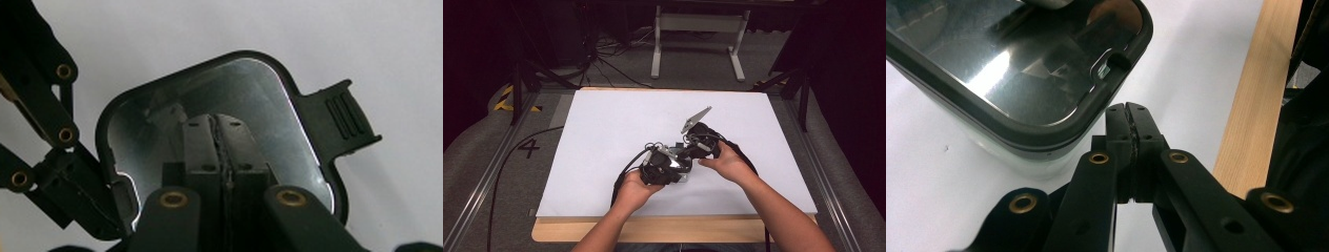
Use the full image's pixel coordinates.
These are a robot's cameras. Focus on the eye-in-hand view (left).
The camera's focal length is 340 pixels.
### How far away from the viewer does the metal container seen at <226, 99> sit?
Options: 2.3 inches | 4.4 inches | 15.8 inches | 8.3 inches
4.4 inches

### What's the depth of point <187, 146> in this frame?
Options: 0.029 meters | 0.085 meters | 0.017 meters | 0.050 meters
0.085 meters

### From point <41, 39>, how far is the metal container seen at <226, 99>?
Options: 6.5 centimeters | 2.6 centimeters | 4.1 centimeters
6.5 centimeters

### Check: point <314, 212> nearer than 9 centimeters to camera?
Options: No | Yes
Yes

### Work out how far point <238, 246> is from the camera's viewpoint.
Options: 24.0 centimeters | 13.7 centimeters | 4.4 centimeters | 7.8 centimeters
7.8 centimeters

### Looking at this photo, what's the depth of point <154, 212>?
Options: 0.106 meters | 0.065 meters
0.065 meters

